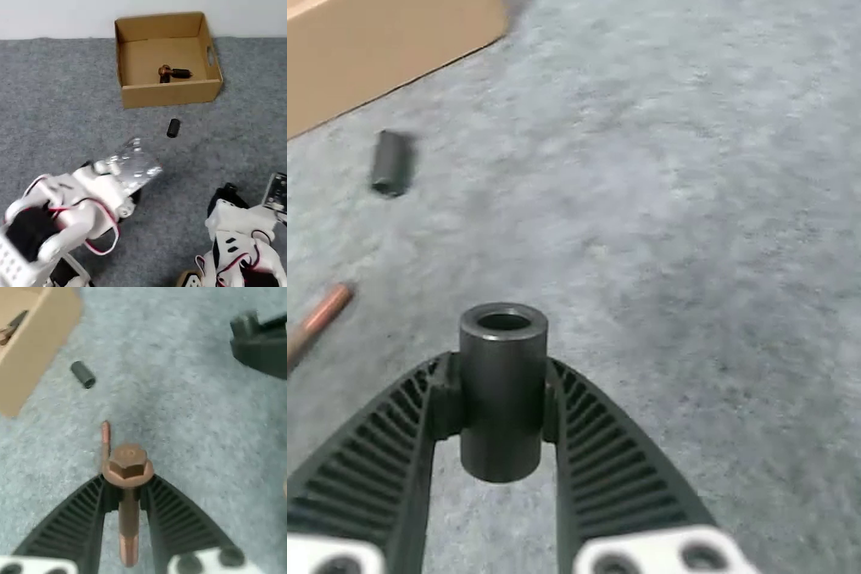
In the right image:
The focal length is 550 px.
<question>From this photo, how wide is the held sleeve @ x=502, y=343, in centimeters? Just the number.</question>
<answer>1.7</answer>
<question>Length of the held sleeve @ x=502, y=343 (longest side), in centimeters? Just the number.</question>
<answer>4.2</answer>
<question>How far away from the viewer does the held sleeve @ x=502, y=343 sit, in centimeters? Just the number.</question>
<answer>11.6</answer>
